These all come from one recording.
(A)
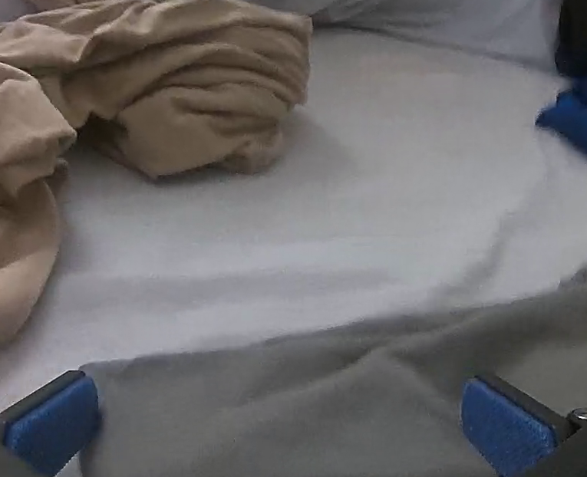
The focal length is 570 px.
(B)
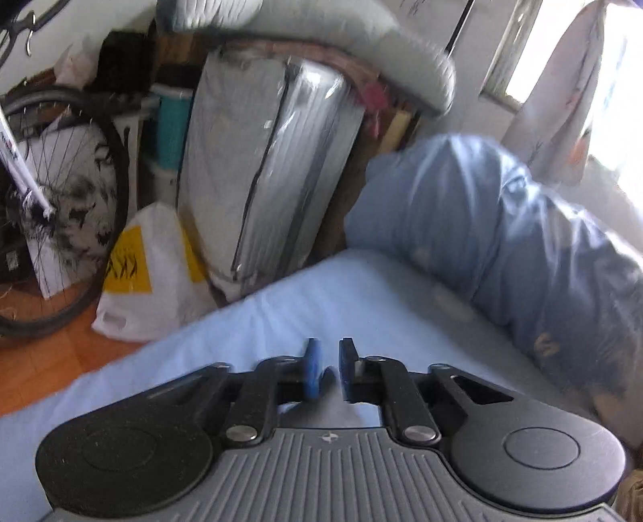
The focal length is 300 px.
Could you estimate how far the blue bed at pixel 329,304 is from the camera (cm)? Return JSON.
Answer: {"result_cm": 42.1}
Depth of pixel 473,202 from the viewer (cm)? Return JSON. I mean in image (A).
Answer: {"result_cm": 29.9}
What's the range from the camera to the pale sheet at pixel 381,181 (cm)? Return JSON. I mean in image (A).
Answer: {"result_cm": 30.5}
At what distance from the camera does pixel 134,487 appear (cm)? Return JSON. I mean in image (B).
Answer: {"result_cm": 3.7}
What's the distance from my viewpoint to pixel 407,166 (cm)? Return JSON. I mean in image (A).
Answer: {"result_cm": 32.6}
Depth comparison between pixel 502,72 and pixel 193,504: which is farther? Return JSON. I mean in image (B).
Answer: {"result": "pixel 502,72"}
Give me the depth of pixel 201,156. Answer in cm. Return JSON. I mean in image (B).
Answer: {"result_cm": 70.0}
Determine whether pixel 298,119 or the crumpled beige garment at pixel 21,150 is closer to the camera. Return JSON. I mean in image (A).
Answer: {"result": "crumpled beige garment at pixel 21,150"}
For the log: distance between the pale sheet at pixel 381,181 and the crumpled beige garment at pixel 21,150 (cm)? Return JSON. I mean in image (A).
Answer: {"result_cm": 18.3}
